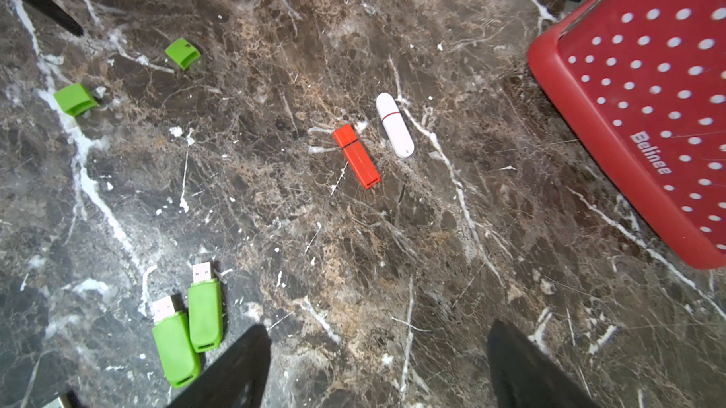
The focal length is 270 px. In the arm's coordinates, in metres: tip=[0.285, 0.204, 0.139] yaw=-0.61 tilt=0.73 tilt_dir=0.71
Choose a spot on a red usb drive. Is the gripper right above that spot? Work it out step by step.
Red usb drive: pixel (356, 155)
Where the gripper would land: (348, 291)
Offset right in the picture ≈ 0.002 m
Offset up in the picture ≈ 0.105 m
Picture right, in the arm's axes = (cos(yaw), sin(yaw)) = (cos(-0.61), sin(-0.61)) = (0.820, -0.573)
Picture up, in the arm's axes = (-sin(yaw), cos(yaw)) = (0.573, 0.820)
Move = offset right × picture right + offset up × picture up = 0.002 × (0.820, -0.573) + 0.105 × (0.573, 0.820) = (0.062, 0.085) m
New position = tip + move = (0.285, 0.204) + (0.062, 0.085) = (0.347, 0.289) m
Length of the move = √(0.062² + 0.085²) = 0.105 m
Lined up (within 0.02 m)? 0.105 ≥ 0.02, so no
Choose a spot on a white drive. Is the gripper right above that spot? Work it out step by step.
White drive: pixel (396, 129)
Where the gripper would land: (348, 291)
Offset right in the picture ≈ 0.037 m
Offset up in the picture ≈ 0.130 m
Picture right, in the arm's axes = (cos(yaw), sin(yaw)) = (cos(-0.61), sin(-0.61)) = (0.820, -0.573)
Picture up, in the arm's axes = (-sin(yaw), cos(yaw)) = (0.573, 0.820)
Move = offset right × picture right + offset up × picture up = 0.037 × (0.820, -0.573) + 0.130 × (0.573, 0.820) = (0.105, 0.085) m
New position = tip + move = (0.285, 0.204) + (0.105, 0.085) = (0.390, 0.289) m
Length of the move = √(0.105² + 0.085²) = 0.135 m
Lined up (within 0.02 m)? 0.135 ≥ 0.02, so no
